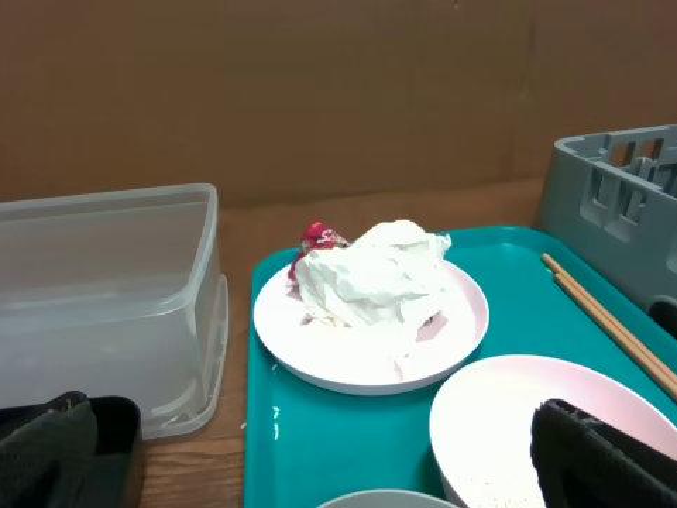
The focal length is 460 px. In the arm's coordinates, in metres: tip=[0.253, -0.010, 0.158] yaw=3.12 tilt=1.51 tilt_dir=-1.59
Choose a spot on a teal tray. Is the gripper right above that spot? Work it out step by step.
Teal tray: at (281, 440)
Going straight down, the gripper lands: below the image
Gap right in the image ~ -0.030 m
Gap up in the image ~ 0.123 m
Image right, in the arm's axes = (cos(yaw), sin(yaw)) = (cos(3.12), sin(3.12)) = (-1.000, 0.022)
Image up, in the arm's axes = (-sin(yaw), cos(yaw)) = (-0.022, -1.000)
Move = gap right * image right + gap up * image up = -0.030 * (-1.000, 0.022) + 0.123 * (-0.022, -1.000) = (0.027, -0.124) m
Target = tip + move = (0.253, -0.010) + (0.027, -0.124) = (0.280, -0.134) m
Length of the move = sqrt(0.027**2 + (-0.124)**2) = 0.127 m
Lined up (within 0.02 m)? 0.127 >= 0.02, so no
